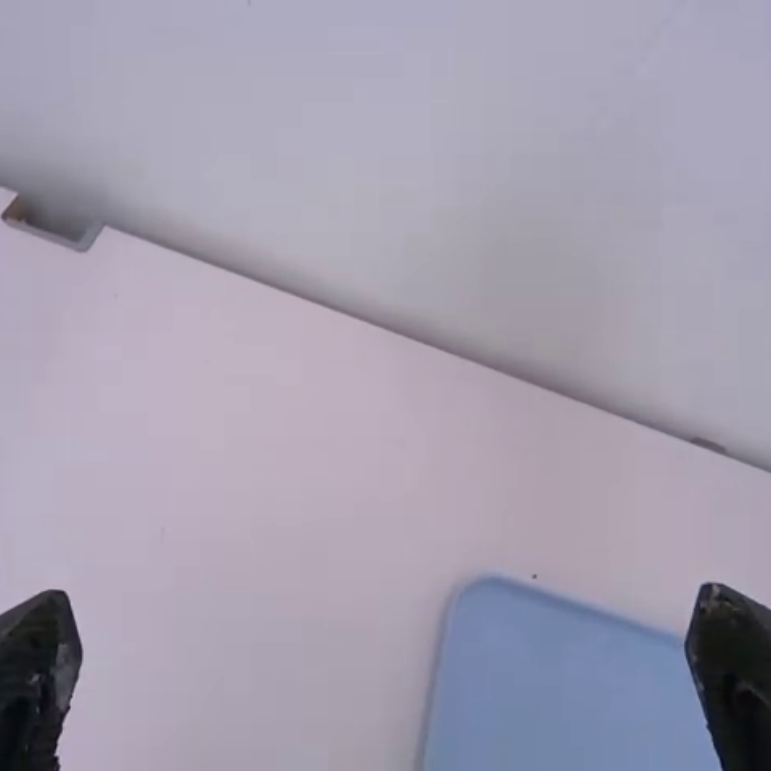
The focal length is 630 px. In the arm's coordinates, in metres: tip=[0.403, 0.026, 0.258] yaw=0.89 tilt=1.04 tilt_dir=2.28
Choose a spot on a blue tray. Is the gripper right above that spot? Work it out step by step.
Blue tray: at (548, 683)
Spot straight below the gripper: (224, 739)
Gap right in the picture ≈ 0.199 m
Gap up in the picture ≈ 0.035 m
Picture right, in the arm's axes = (cos(yaw), sin(yaw)) = (cos(0.89), sin(0.89)) = (0.629, 0.777)
Picture up, in the arm's axes = (-sin(yaw), cos(yaw)) = (-0.777, 0.629)
Move = gap right × picture right + gap up × picture up = 0.199 × (0.629, 0.777) + 0.035 × (-0.777, 0.629) = (0.098, 0.177) m
Target = tip + move = (0.403, 0.026) + (0.098, 0.177) = (0.501, 0.203) m
Length of the move = √(0.098² + 0.177²) = 0.202 m
Lined up (within 0.02 m)? 0.202 ≥ 0.02, so no
